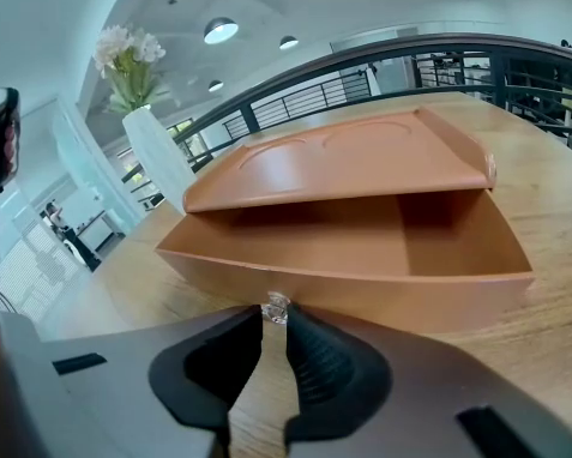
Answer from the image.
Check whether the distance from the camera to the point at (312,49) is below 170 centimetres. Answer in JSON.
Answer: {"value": false}
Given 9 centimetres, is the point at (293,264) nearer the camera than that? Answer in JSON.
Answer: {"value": false}
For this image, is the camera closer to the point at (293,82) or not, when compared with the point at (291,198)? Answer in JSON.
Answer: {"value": false}
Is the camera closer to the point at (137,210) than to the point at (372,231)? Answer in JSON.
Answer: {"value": false}
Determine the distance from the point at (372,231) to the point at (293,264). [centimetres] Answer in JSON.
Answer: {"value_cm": 7.8}
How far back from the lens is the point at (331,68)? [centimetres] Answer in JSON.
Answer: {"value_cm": 61.5}
